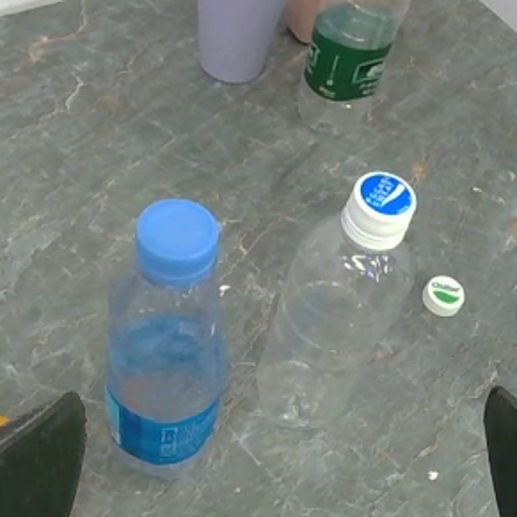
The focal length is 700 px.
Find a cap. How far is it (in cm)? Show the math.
Position in the image: (178, 230)
Edge pixels: (177, 199), (177, 286)
Size in the image = 286 − 199 = 87 px
Actual size ≈ 3.5 cm
Depth = focal length × actual size ÷ size in the image = 700 × 3.5 ÷ 87 = 28.2 cm
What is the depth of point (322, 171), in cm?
61.4
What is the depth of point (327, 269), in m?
0.35
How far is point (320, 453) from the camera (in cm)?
47.3
